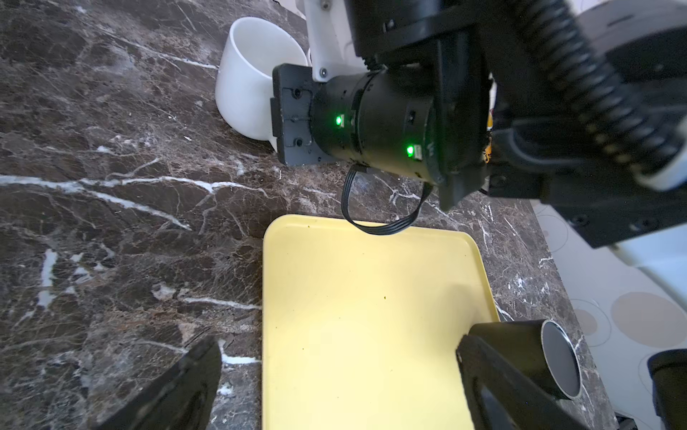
The white mug located at column 249, row 85 is located two hundred forty-three millimetres from the end effector's fingertips.
